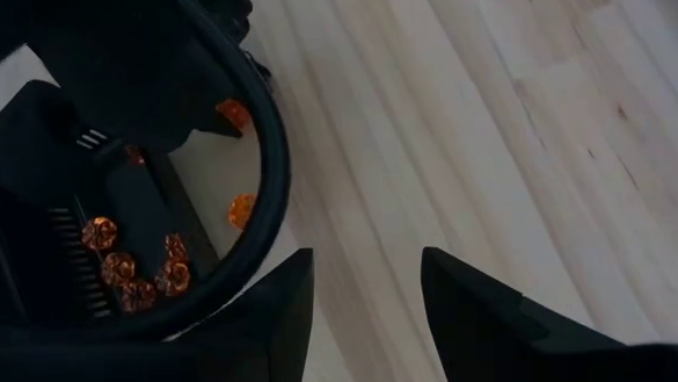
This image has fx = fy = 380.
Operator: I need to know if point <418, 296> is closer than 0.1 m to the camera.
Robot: no
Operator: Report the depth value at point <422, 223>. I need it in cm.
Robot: 24 cm
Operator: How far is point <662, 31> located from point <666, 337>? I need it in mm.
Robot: 176 mm
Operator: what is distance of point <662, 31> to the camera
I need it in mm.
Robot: 229 mm
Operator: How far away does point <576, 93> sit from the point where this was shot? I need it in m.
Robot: 0.23 m
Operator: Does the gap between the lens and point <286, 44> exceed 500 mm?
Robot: no
